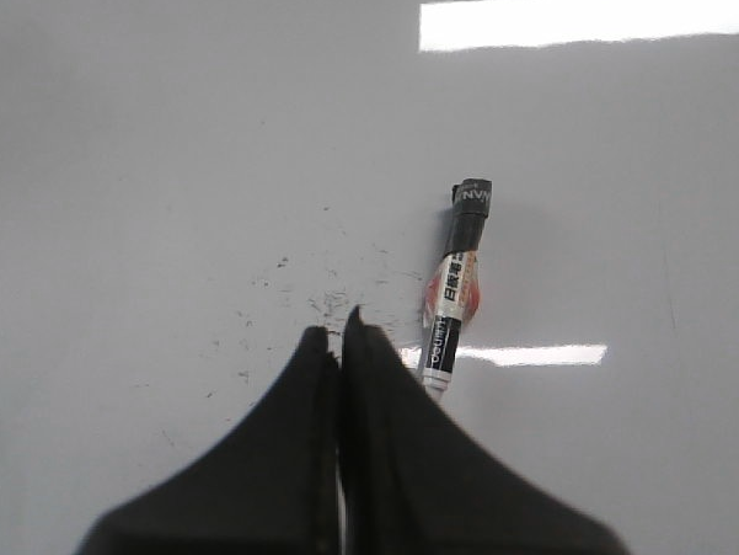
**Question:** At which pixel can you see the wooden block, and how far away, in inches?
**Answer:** This image doesn't seem to have a wooden block in it.

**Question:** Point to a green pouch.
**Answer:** I don't see a green pouch.

